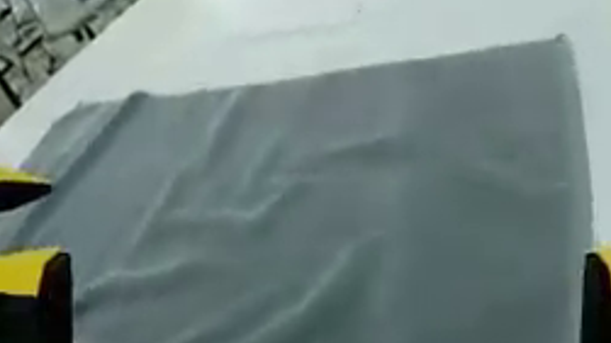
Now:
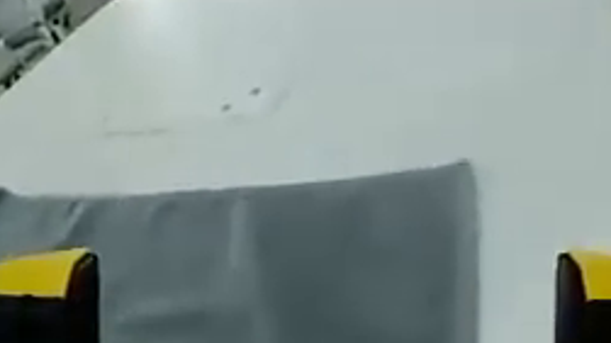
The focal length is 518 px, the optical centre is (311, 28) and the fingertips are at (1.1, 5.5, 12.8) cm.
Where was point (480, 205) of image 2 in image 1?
[577, 69]
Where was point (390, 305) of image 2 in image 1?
[514, 144]
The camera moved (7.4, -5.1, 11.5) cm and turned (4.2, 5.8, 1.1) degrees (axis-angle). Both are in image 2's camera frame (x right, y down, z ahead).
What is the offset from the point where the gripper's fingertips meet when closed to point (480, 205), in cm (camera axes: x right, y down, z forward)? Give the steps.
Same point in image 1: (577, 69)
Lens distortion: too large to triangulate
Depth by eye ≈ 28.6 cm
Right of the camera ≈ 10.1 cm
Down from the camera ≈ 10.6 cm
From the fingertips = (right, down, depth) − fingertips = (10.1, 10.6, 28.6) − (1.1, 5.5, 12.8) = (9.0, 5.1, 15.8) cm
If I closed now, would that point be between the fingertips? no
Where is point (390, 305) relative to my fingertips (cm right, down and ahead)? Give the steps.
Same point in image 1: (514, 144)
Lens distortion: too large to triangulate
Depth by eye ≈ 24.7 cm
Right of the camera ≈ 4.2 cm
Down from the camera ≈ 14.9 cm
From the fingertips = (right, down, depth) − fingertips = (4.2, 14.9, 24.7) − (1.1, 5.5, 12.8) = (3.1, 9.4, 11.9) cm
If I closed now, would that point be between the fingertips? no
